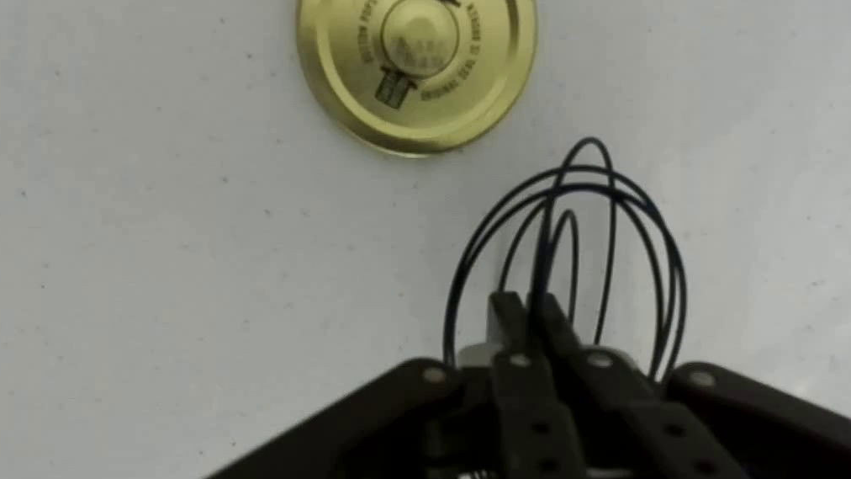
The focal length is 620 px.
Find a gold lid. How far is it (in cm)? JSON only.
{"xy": [418, 130], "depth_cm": 17.3}
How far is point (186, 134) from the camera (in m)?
0.174
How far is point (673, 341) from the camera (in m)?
0.218
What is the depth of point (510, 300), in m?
0.162
